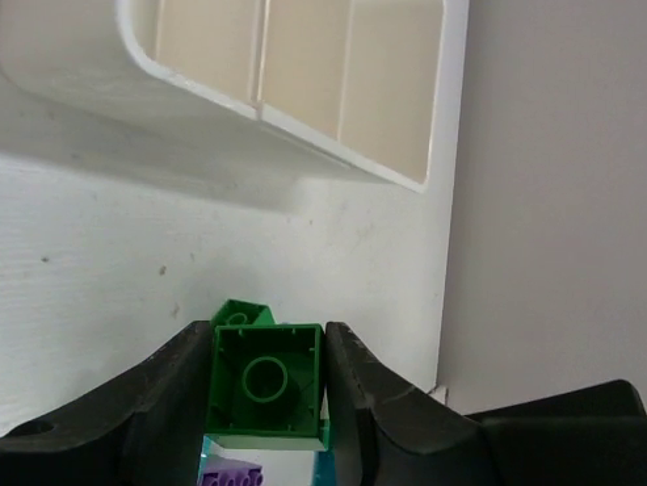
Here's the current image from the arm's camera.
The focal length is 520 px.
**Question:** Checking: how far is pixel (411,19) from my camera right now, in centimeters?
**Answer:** Depth: 37.2 cm.

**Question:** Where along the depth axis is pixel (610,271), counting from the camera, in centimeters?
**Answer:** 70.5 cm or so.

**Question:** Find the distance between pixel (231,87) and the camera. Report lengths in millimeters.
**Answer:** It's roughly 229 mm from the lens.

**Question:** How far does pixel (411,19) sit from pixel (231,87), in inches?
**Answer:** My estimate is 7.7 in.

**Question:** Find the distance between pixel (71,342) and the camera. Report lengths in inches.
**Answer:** 9.2 in, roughly.

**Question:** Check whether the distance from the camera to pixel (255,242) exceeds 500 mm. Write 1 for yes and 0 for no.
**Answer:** 0

